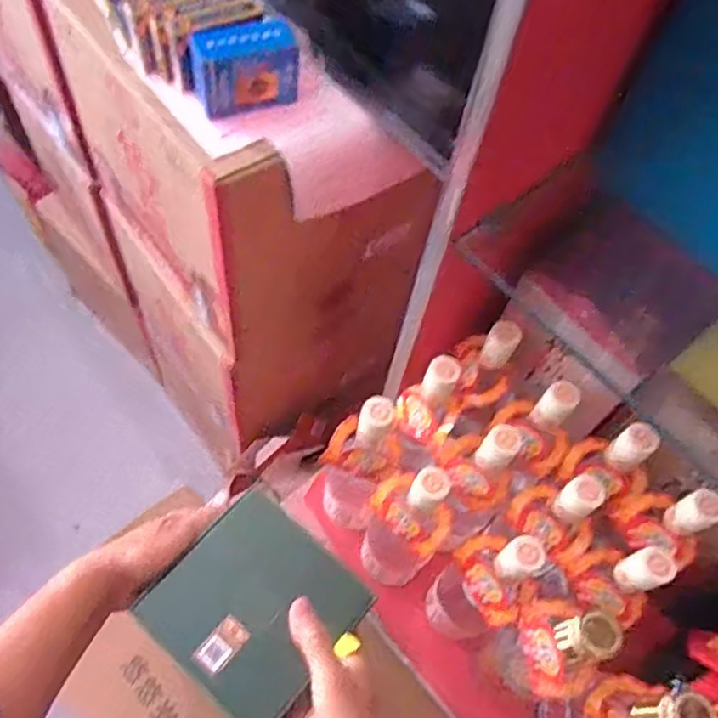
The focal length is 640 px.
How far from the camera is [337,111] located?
0.62 meters

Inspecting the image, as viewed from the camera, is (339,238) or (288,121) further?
(339,238)

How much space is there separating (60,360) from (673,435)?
155.9cm

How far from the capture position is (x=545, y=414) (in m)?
0.59

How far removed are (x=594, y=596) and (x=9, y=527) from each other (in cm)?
152.5

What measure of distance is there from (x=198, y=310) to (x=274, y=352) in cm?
13.4

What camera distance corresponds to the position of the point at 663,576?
507 millimetres

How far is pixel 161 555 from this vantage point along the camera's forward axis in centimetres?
46.6

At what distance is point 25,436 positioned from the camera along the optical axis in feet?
5.44

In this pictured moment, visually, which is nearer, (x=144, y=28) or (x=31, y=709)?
(x=31, y=709)

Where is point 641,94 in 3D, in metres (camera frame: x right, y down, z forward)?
(0.212, -0.199, 0.501)

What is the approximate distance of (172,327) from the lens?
103.0cm

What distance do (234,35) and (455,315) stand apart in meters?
0.34

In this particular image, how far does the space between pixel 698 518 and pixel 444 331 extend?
0.29m

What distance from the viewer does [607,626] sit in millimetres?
466

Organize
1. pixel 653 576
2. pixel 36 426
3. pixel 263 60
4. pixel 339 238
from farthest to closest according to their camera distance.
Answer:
pixel 36 426 > pixel 339 238 > pixel 263 60 > pixel 653 576

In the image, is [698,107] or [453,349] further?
[453,349]

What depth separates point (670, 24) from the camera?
459mm

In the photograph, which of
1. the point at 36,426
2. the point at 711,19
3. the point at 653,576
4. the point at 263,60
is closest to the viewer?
the point at 711,19

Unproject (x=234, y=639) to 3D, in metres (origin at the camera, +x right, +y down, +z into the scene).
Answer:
(-0.089, 0.201, 0.451)

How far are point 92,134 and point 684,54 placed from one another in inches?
26.32

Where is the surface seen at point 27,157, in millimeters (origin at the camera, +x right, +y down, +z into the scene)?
(-731, -442, 1402)

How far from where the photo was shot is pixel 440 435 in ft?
2.01
